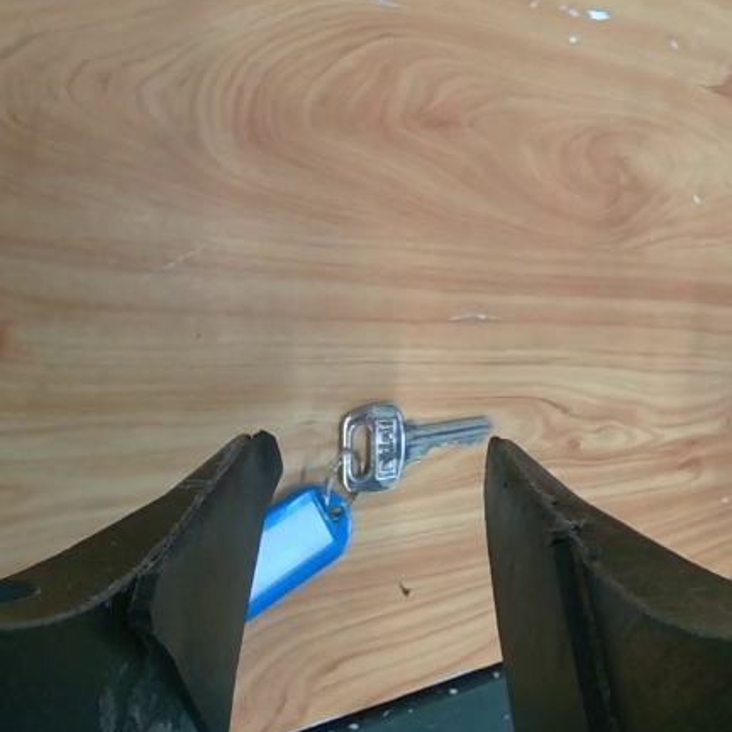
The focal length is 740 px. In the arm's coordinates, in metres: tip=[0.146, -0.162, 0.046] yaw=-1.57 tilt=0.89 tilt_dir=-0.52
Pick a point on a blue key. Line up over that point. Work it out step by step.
Blue key: pixel (309, 522)
Spot straight below the gripper: (279, 409)
Error right in the image ≈ 0.006 m
Error up in the image ≈ -0.030 m
Image right, in the arm's axes = (cos(yaw), sin(yaw)) = (cos(-1.57), sin(-1.57)) = (0.001, -1.000)
Image up, in the arm's axes = (-sin(yaw), cos(yaw)) = (1.000, 0.001)
Move = error right × image right + error up × image up = 0.006 × (0.001, -1.000) + (-0.030) × (1.000, 0.001) = (-0.030, -0.006) m
Target = tip + move = (0.146, -0.162) + (-0.030, -0.006) = (0.116, -0.168) m
Length of the move = √((-0.030)² + (-0.006)²) = 0.031 m
Lined up to begin with (within 0.02 m)? 0.031 ≥ 0.02, so no
